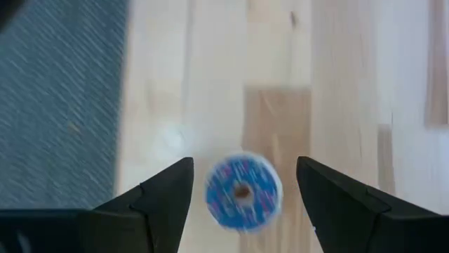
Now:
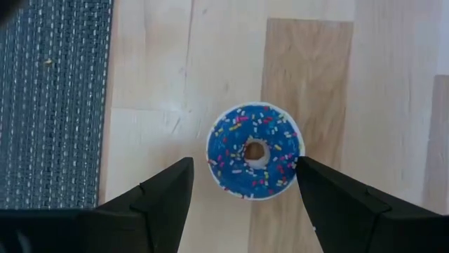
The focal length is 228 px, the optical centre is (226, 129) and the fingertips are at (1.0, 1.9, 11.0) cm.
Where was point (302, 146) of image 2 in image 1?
[279, 186]
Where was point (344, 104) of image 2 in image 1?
[309, 154]
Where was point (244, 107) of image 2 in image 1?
[229, 156]
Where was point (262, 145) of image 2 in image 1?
[247, 186]
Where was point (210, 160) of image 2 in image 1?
[206, 203]
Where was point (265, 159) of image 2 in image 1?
[250, 197]
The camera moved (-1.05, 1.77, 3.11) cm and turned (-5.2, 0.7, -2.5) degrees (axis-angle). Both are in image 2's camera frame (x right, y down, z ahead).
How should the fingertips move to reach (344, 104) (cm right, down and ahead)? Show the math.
Match in image 1: (309, 154)
Lens distortion: small
With the camera's turn undone = (309, 154) rotated by (5.2, -0.7, 2.5) degrees = (305, 137)
Parallax in x = 305 - 344 = -39 px
Pixels from centre = 305 - 226 = 79 px
Depth = (focal length * move right - pixels from centre * move ahead) / parallax = (228 * (-1.05) - 79 * 3.11) / (-39) = (-239.4 - 245.69) / (-39) = -485.09 / (-39) = 12.4 cm
Right of the camera = (x - centre x) * depth / focal length = (344 - 226) * 12.4 / 228 = 6.4 cm
Down from the camera = (y - centre y) * depth / focal length = (104 - 129) * 12.4 / 228 = -1.4 cm
Offset = (right, down, depth) - fingertips = (6.4, -1.4, 12.4) - (1.0, 1.9, 11.0) = (5.4, -3.3, 1.4) cm
Would closing now pinch that exact spot? no
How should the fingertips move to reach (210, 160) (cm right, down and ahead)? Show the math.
Match in image 1: (206, 203)
Lens distortion: small
With the camera's turn undone = (206, 203) rotated by (5.2, -0.7, 2.5) degrees = (201, 180)
Parallax in y = 180 - 160 = 20 px
Pixels from centre = 180 - 129 = 51 px
Depth = (focal length * move down - pixels from centre * move ahead) / parallax = (228 * 1.77 - 51 * 3.11) / 20 = (403.56 - 158.61) / 20 = 244.95 / 20 = 12.2 cm
Right of the camera = (x - centre x) * depth / focal length = (210 - 226) * 12.2 / 228 = -0.9 cm
Down from the camera = (y - centre y) * depth / focal length = (160 - 129) * 12.2 / 228 = 1.7 cm
Offset = (right, down, depth) - fingertips = (-0.9, 1.7, 12.2) - (1.0, 1.9, 11.0) = (-1.9, -0.2, 1.2) cm
Would closing now pinch that exact spot? maybe
